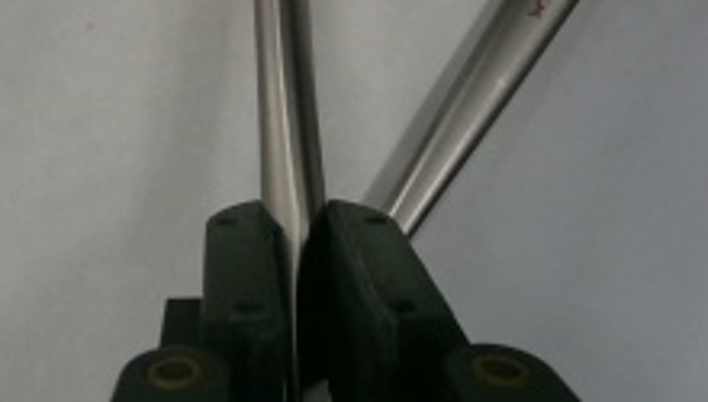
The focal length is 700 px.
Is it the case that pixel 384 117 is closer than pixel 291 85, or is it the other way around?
pixel 291 85

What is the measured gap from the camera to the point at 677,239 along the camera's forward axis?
0.480ft

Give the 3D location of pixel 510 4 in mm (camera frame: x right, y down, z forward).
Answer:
(30, -38, 143)

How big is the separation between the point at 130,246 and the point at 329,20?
0.057m

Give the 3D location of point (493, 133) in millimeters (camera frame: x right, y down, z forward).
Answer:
(26, -13, 141)

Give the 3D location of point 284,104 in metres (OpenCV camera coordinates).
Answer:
(-0.010, -0.013, 0.095)

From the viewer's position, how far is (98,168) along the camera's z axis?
125 millimetres

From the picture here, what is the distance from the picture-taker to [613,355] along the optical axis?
0.142m

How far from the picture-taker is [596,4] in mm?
147

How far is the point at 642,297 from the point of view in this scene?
14.4 cm

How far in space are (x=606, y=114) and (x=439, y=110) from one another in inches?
1.30

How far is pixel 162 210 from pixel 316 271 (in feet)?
0.153

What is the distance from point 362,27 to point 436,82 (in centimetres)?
1.8

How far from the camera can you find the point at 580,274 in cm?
14.2

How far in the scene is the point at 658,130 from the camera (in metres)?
0.147

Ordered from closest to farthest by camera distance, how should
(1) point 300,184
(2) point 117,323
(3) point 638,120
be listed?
(1) point 300,184
(2) point 117,323
(3) point 638,120

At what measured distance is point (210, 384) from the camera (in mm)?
63

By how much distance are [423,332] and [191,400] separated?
0.94 inches

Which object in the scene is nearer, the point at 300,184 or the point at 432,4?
the point at 300,184

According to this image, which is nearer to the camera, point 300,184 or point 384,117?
point 300,184

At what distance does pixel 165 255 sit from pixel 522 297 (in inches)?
2.68

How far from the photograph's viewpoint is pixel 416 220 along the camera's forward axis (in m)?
0.136

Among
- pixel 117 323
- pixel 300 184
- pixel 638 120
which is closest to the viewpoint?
pixel 300 184
